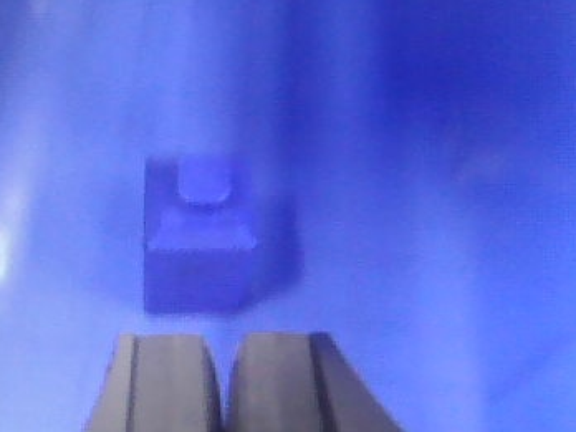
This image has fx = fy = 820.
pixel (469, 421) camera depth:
15.1 inches
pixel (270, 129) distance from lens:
18.0 inches
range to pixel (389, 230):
17.1 inches
